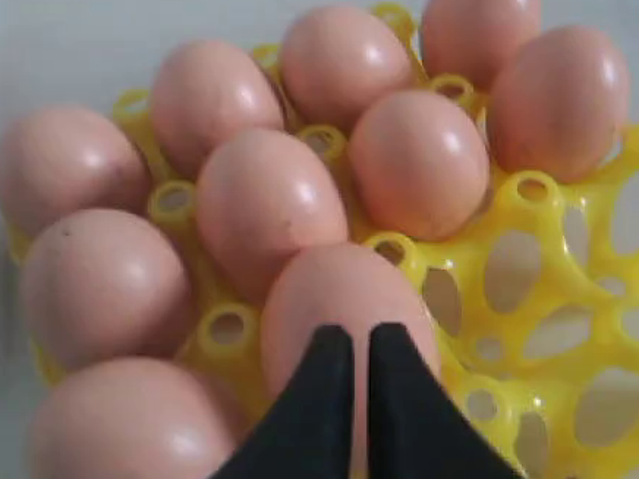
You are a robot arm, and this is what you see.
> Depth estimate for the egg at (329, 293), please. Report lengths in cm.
Approximately 17.1 cm.
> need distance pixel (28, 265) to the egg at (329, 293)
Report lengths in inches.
It's about 3.2 in.
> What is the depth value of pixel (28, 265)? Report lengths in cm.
The depth is 19.7 cm.
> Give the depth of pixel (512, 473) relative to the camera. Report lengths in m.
Estimated at 0.076 m.
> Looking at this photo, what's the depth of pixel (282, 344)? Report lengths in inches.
It's about 6.8 in away.
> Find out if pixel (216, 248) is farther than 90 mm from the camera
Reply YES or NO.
YES
